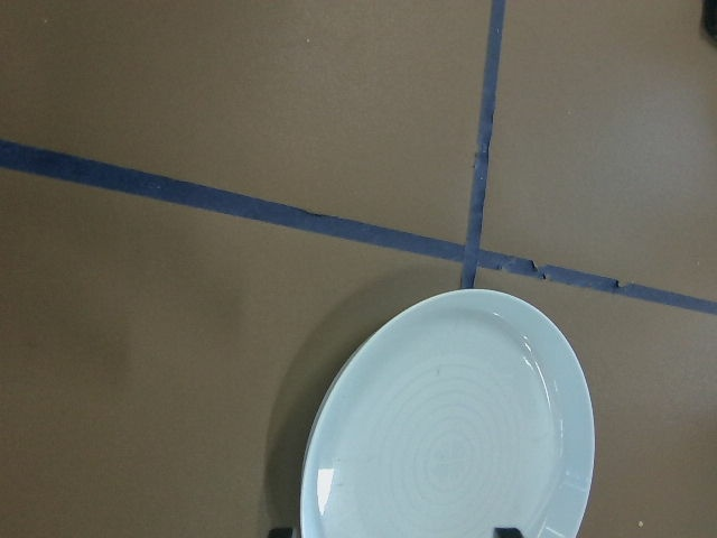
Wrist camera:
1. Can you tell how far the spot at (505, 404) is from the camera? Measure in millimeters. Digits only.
297
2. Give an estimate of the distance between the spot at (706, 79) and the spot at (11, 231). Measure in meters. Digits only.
0.459
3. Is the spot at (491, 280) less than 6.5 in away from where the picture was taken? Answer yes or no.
No
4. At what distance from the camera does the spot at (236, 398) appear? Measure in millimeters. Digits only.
227
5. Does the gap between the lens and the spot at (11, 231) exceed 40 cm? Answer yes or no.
No
